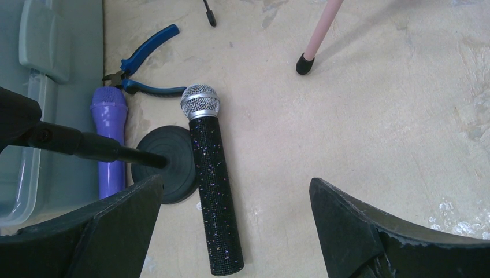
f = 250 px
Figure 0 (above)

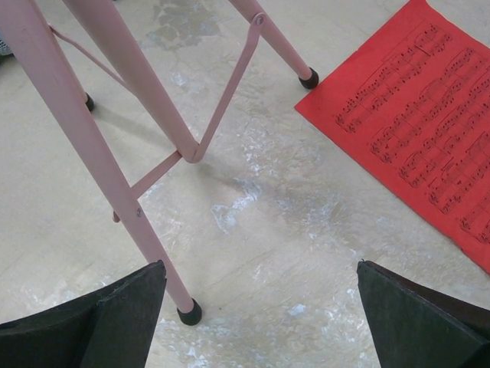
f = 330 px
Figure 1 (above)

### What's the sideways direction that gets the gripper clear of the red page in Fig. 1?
left

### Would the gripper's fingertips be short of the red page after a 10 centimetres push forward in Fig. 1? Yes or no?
yes

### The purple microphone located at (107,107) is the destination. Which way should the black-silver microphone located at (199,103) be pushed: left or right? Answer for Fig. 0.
left

